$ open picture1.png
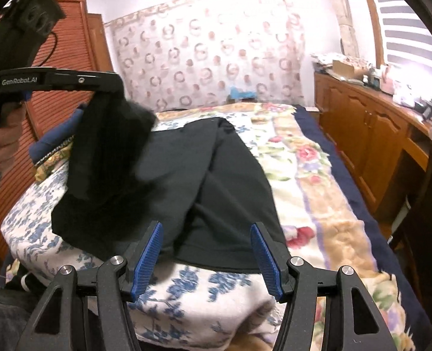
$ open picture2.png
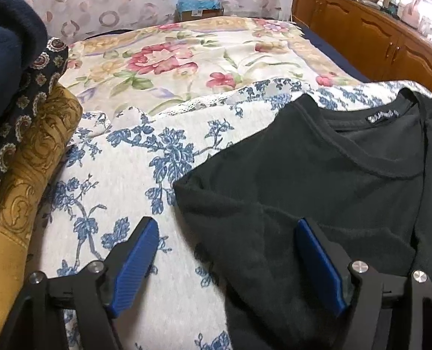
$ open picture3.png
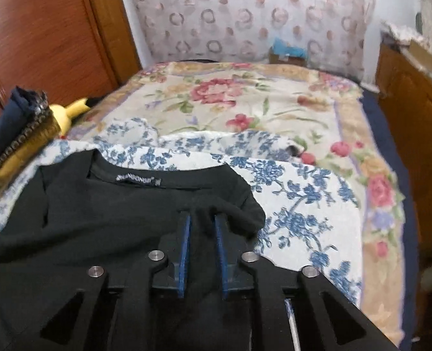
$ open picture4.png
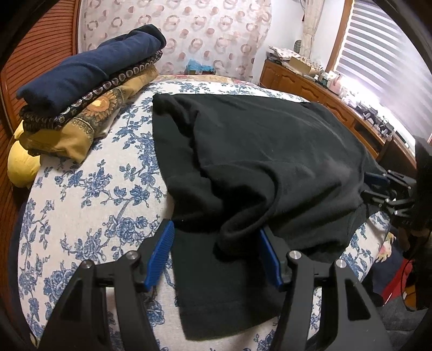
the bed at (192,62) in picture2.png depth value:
0.749 meters
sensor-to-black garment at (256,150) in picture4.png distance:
0.182 meters
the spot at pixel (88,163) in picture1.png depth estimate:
0.143 meters
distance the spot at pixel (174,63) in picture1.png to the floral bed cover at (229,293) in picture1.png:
2.328 meters
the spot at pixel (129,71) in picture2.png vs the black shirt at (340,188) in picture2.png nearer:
the black shirt at (340,188) in picture2.png
